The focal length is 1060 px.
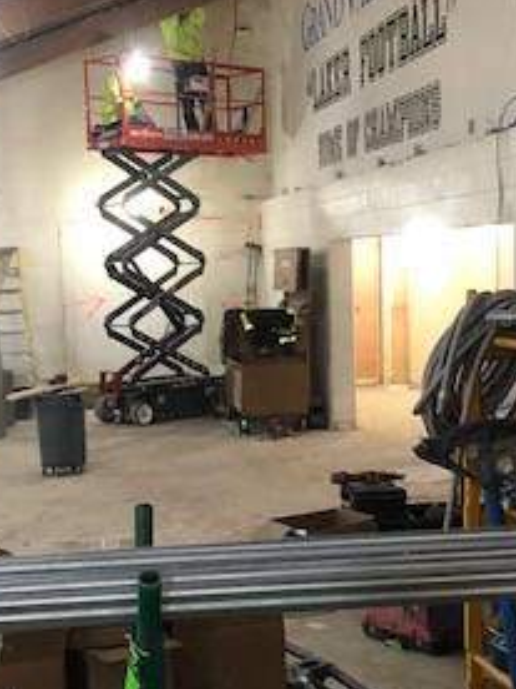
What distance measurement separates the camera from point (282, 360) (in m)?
11.1

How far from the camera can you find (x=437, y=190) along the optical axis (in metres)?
8.23

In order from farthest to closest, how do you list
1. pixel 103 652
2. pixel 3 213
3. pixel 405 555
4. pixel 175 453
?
pixel 3 213 > pixel 175 453 > pixel 103 652 > pixel 405 555

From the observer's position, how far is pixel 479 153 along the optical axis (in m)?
7.36

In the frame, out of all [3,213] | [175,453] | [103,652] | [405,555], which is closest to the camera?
[405,555]

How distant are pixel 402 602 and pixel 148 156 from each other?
12353 mm

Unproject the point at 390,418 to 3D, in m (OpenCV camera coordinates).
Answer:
(1.49, 0.85, 12.07)

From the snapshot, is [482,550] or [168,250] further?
[168,250]

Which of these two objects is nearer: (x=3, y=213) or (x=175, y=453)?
(x=175, y=453)

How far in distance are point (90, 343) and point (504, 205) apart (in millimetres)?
8307

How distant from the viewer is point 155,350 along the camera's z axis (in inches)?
526

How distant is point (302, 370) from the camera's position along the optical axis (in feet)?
36.6

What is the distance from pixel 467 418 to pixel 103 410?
30.6 feet

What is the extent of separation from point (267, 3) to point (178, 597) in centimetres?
1350

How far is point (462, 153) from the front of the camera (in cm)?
770

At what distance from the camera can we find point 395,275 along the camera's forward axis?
14.9 metres

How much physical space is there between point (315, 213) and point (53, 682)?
9756 millimetres

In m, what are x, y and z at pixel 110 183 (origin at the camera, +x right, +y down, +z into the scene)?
(-1.97, -2.12, 14.17)

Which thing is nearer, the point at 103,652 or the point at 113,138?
the point at 103,652

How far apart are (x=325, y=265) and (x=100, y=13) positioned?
13.5ft

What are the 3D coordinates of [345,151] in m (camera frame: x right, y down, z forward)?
(0.89, -1.98, 11.18)

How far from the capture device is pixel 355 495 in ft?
20.9

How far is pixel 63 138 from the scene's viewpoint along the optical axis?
554 inches
